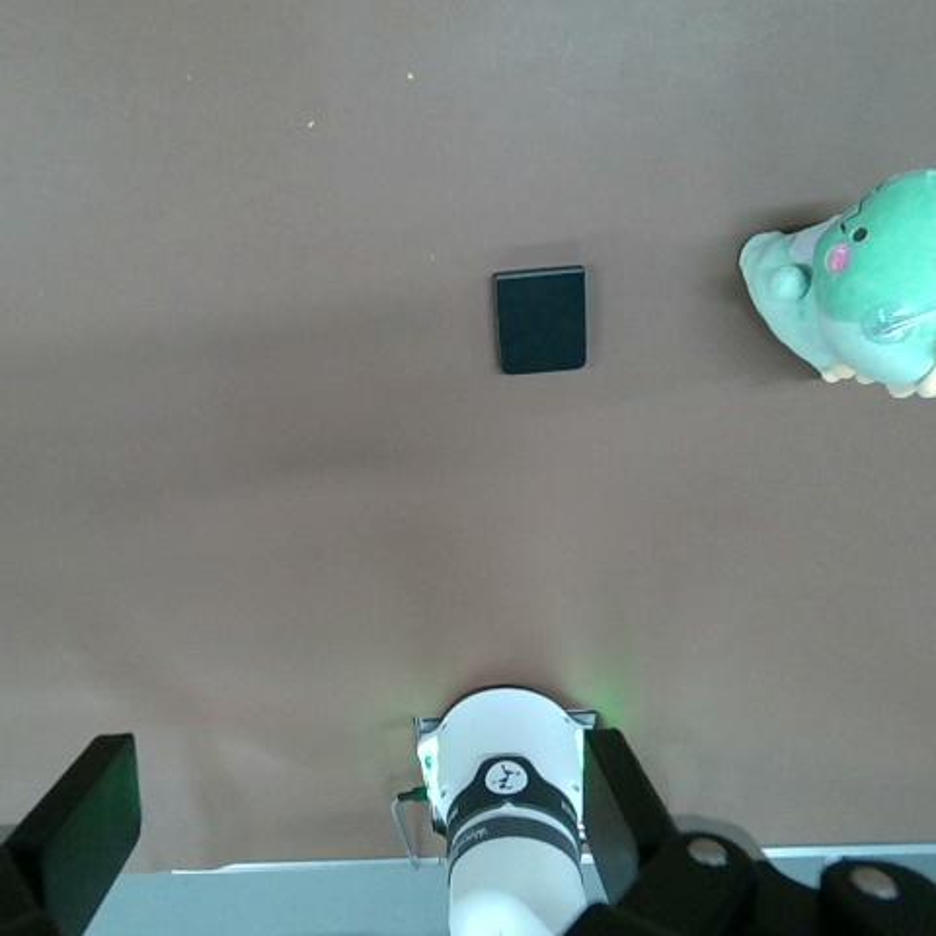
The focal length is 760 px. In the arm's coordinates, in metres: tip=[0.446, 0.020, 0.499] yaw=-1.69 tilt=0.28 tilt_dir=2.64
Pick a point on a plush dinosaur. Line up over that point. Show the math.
Plush dinosaur: at (884, 293)
Spot straight below the gripper: (455, 319)
Gap right in the picture ≈ 0.255 m
Gap up in the picture ≈ 0.048 m
Picture right, in the arm's axes = (cos(yaw), sin(yaw)) = (cos(-1.69), sin(-1.69)) = (-0.119, -0.993)
Picture up, in the arm's axes = (-sin(yaw), cos(yaw)) = (0.993, -0.119)
Move = gap right × picture right + gap up × picture up = 0.255 × (-0.119, -0.993) + 0.048 × (0.993, -0.119) = (0.017, -0.259) m
Goal = tip + move = (0.446, 0.020) + (0.017, -0.259) = (0.463, -0.239) m
Length of the move = √(0.017² + (-0.259)²) = 0.260 m
Lined up before moving (within 0.02 m)? 0.260 ≥ 0.02, so no
